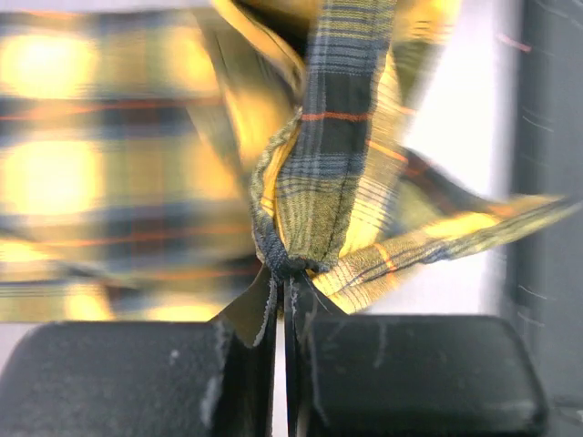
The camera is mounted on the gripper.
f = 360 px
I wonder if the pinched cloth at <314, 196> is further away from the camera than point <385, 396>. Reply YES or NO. YES
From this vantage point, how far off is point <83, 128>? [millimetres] 278 mm
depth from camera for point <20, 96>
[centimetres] 28.9 cm
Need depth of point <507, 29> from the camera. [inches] 11.4 in
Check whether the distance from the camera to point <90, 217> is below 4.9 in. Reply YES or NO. NO
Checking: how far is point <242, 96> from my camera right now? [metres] 0.277 m
